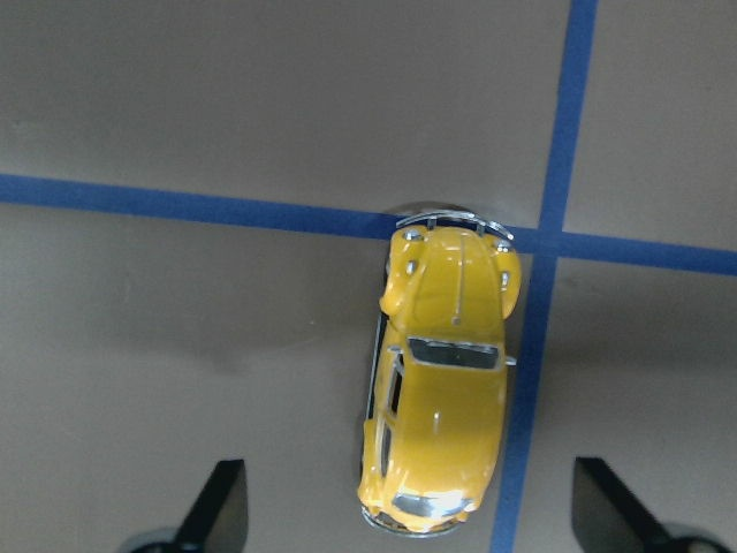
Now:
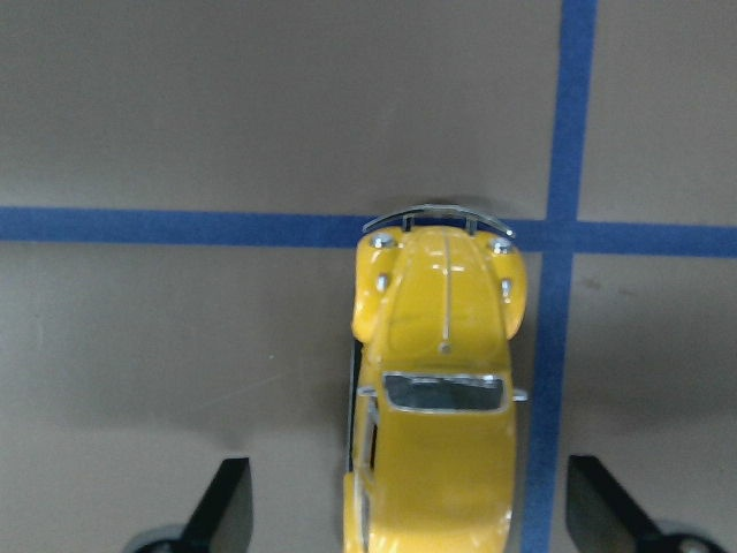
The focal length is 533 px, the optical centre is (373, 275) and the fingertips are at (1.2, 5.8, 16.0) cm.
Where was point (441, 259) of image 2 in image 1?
[457, 253]
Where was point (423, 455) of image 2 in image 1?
[436, 399]
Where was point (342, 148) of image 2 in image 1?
[383, 159]
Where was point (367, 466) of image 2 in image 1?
[389, 408]
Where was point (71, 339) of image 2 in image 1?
[152, 295]
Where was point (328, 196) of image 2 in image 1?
[369, 197]
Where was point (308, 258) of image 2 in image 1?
[348, 245]
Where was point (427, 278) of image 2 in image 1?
[446, 266]
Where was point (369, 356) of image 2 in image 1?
[395, 324]
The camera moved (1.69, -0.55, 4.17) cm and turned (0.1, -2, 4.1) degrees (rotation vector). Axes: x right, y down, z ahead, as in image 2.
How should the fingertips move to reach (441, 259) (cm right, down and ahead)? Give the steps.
Same point in image 1: (457, 253)
Lens distortion: small
Corrected for the turn = (457, 253) rotated by (-0.1, 2, -4.1) degrees = (474, 247)
Shift in x = 474 − 441 = 33 px
Pixels from centre = 474 − 373 = 101 px
Depth = (focal length × move right − pixels from centre × move ahead) / shift = (533 × 1.69 − 101 × 4.17) / 33 = (900.77 − 421.17) / 33 = 479.6 / 33 = 14.5 cm
Right of the camera = (x − centre x) × depth / focal length = (441 − 373) × 14.5 / 533 = 1.8 cm
Down from the camera = (y − centre y) × depth / focal length = (259 − 275) × 14.5 / 533 = -0.4 cm
Offset = (right, down, depth) − fingertips = (1.8, -0.4, 14.5) − (1.2, 5.8, 16.0) = (0.6, -6.2, -1.5) cm
If I closed now, would that point be between the fingertips? no
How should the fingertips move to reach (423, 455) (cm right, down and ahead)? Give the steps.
Same point in image 1: (436, 399)
Lens distortion: small
Corrected for the turn = (436, 399) rotated by (-0.1, 2, -4.1) degrees = (464, 395)
Shift in y = 395 − 455 = -60 px
Pixels from centre = 395 − 275 = 120 px
Depth = (focal length × move down − pixels from centre × move ahead) / shift = (533 × (-0.55) − 120 × 4.17) / (-60) = (-293.15 − 500.4) / (-60) = -793.55 / (-60) = 13.2 cm
Right of the camera = (x − centre x) × depth / focal length = (423 − 373) × 13.2 / 533 = 1.2 cm
Down from the camera = (y − centre y) × depth / focal length = (455 − 275) × 13.2 / 533 = 4.5 cm
Offset = (right, down, depth) − fingertips = (1.2, 4.5, 13.2) − (1.2, 5.8, 16.0) = (0.0, -1.3, -2.8) cm
If I closed now, would that point be between the fingertips? maybe
